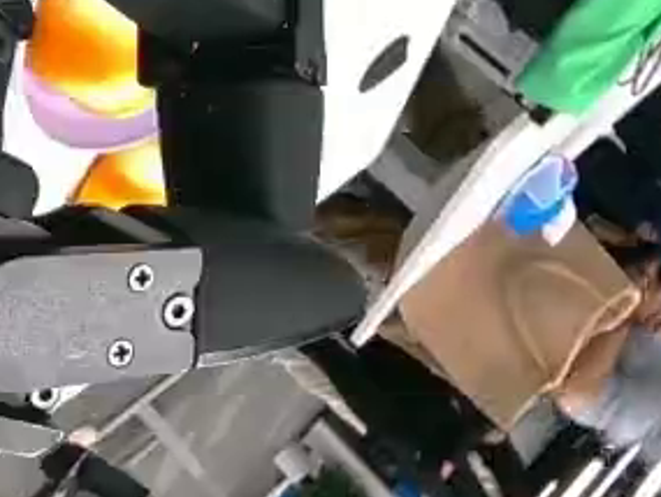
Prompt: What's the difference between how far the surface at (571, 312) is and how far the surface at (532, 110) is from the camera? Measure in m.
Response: around 0.41 m

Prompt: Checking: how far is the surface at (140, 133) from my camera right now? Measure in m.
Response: around 0.42 m

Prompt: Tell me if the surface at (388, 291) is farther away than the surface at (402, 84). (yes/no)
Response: yes

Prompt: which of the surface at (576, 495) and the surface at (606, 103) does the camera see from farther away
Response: the surface at (576, 495)

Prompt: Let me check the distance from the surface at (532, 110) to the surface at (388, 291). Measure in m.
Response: around 0.43 m

